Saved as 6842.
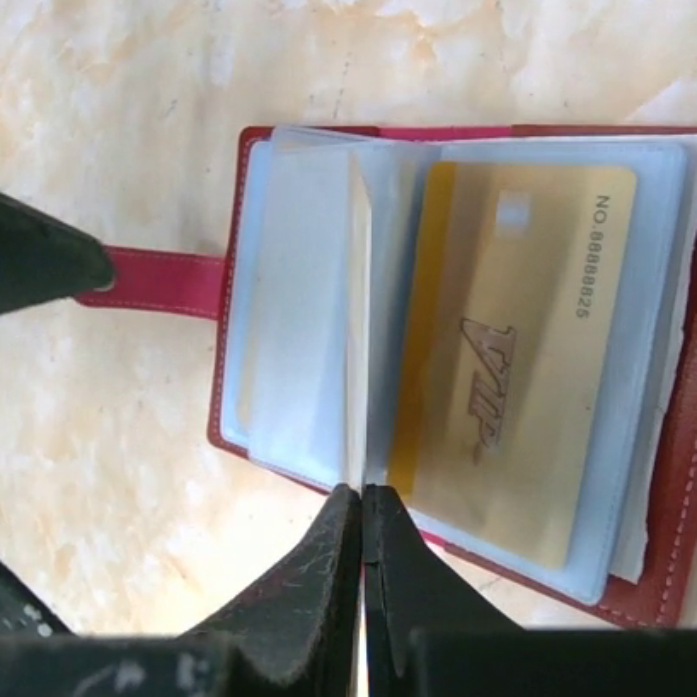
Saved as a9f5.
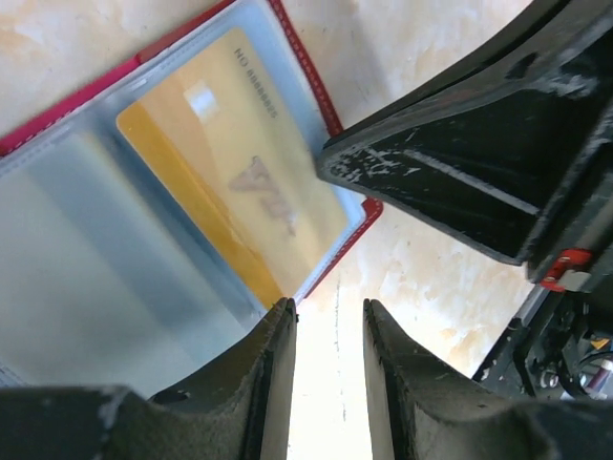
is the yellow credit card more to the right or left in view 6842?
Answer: right
